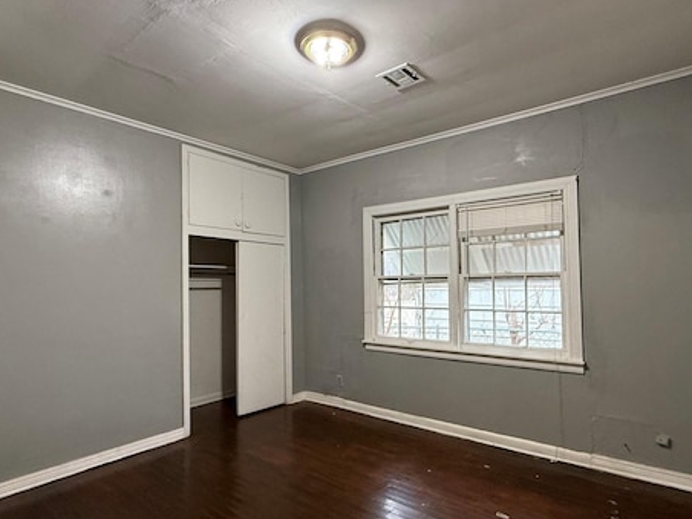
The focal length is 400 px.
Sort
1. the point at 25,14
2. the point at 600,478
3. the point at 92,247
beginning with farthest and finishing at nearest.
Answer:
the point at 92,247, the point at 600,478, the point at 25,14

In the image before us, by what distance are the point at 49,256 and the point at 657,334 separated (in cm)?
431

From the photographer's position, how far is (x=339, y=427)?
3.80 m

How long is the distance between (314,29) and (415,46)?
602mm

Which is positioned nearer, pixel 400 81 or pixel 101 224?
pixel 400 81

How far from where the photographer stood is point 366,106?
321cm

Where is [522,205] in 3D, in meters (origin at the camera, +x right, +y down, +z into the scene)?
(1.49, -0.44, 3.27)

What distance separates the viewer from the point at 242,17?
2174 mm

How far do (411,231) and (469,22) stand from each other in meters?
2.16

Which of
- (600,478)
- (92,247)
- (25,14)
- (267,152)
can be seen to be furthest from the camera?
(267,152)

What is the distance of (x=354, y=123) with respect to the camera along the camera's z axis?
3559 mm

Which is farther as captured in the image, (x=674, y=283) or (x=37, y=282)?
(x=37, y=282)

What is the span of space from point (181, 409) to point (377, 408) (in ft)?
6.13

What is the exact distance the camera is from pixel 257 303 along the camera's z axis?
4438 millimetres

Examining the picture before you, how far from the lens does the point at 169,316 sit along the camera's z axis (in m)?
3.67

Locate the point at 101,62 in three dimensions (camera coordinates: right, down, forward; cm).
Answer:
(-148, -120, 262)

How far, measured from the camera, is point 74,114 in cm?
324

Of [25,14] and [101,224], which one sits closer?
[25,14]

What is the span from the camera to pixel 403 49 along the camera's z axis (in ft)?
7.97

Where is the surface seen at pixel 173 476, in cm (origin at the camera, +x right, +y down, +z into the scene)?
(-123, 157, 291)

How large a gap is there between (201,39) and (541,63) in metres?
2.06

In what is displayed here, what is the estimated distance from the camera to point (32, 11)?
2.17m

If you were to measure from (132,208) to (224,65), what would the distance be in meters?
1.56
